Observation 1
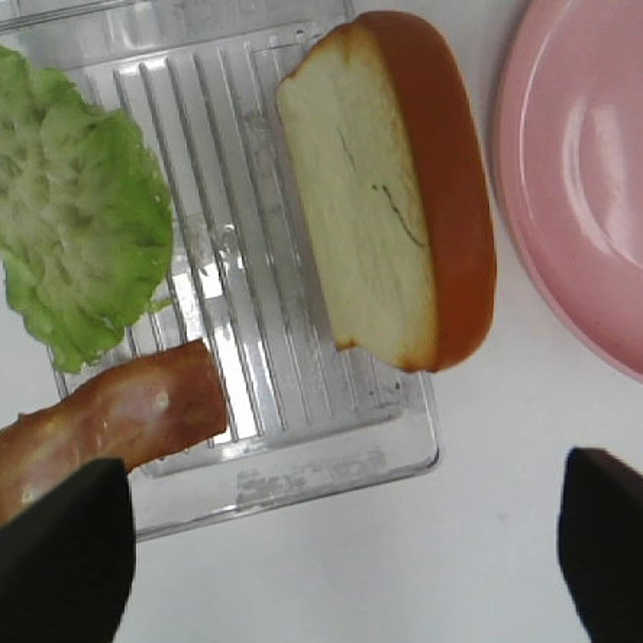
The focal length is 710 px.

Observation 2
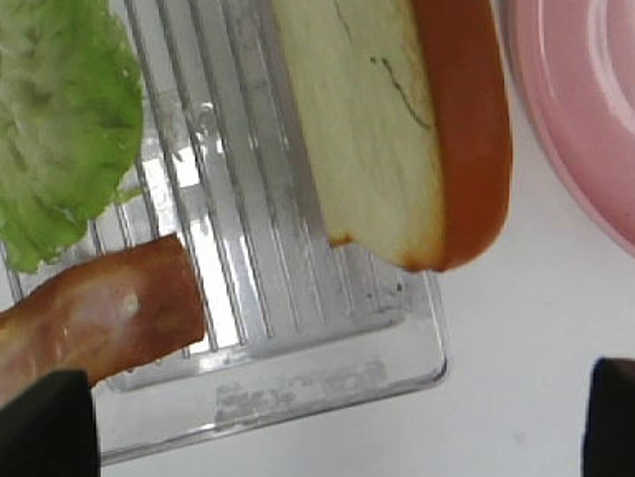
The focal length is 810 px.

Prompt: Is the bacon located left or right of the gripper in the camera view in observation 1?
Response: left

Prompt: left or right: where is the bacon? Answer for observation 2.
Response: left

